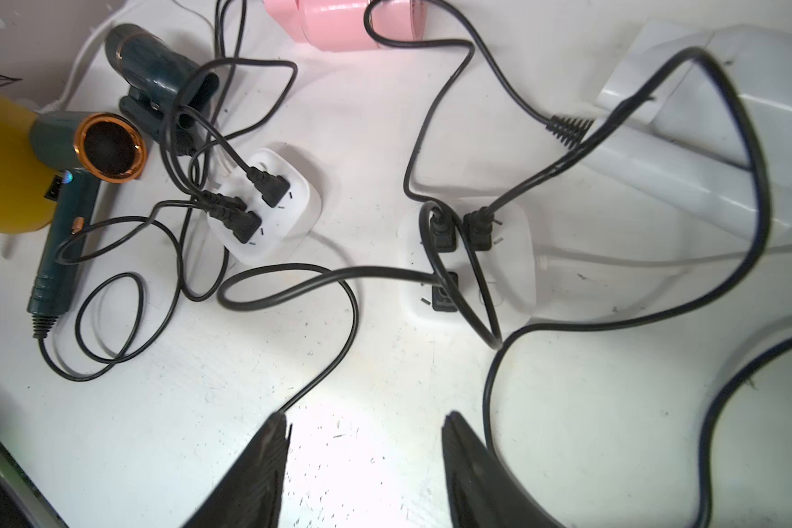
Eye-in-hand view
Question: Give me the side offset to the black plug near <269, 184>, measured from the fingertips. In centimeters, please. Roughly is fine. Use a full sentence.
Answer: The TCP must translate sideways to align with the black plug near <269, 184>, by 9 cm to the left.

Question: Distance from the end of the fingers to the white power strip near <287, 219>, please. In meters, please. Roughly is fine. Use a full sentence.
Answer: Measured at the fingertips, my distance to the white power strip near <287, 219> is 0.21 m.

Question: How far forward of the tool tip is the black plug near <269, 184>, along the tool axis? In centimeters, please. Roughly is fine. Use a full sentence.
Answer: Looking down the gripper's axis, the fingertips are behind the black plug near <269, 184> by 20 cm.

